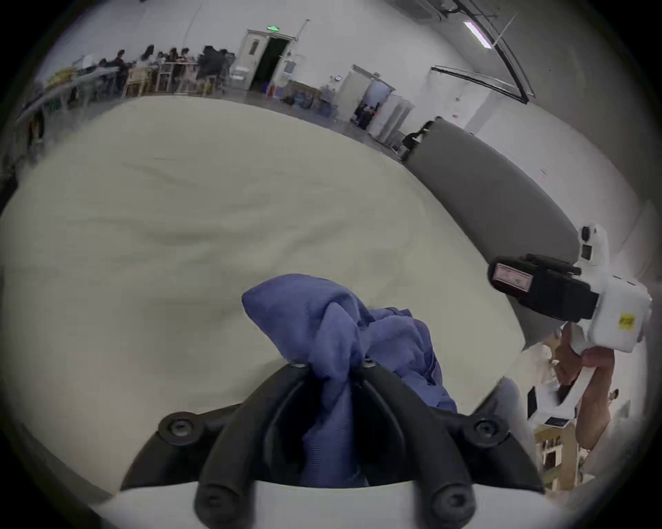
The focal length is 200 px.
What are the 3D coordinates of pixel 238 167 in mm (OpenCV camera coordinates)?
(-210, -222, 377)

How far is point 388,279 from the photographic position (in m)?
0.356

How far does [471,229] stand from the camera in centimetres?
89.6

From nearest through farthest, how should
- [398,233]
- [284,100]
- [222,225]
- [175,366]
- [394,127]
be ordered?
[175,366], [222,225], [398,233], [284,100], [394,127]

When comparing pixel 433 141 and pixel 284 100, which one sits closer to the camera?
pixel 433 141

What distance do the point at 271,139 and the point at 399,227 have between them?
51.0cm

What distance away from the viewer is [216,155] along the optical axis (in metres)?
0.372

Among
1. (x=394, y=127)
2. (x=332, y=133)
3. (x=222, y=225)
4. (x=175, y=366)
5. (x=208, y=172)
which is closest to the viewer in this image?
(x=175, y=366)

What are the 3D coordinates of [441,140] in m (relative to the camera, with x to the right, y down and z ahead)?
(0.763, -0.867, 1.041)

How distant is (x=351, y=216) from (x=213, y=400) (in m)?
0.422

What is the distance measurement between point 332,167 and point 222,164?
14.22 inches

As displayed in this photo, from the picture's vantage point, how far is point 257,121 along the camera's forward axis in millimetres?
658

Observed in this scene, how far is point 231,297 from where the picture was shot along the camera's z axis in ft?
0.681

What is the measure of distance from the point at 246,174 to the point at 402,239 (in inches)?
16.19

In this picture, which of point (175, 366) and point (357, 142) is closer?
point (175, 366)

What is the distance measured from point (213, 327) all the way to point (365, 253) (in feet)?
0.939

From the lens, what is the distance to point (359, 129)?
19.180 feet

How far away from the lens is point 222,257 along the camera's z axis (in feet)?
0.760

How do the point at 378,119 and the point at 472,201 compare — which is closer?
the point at 472,201

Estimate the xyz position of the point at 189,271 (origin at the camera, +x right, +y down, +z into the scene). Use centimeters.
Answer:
(-17.2, 0.8, 19.8)

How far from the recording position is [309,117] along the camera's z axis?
394.8 centimetres

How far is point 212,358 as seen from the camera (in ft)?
0.521

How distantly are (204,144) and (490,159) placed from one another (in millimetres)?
1305
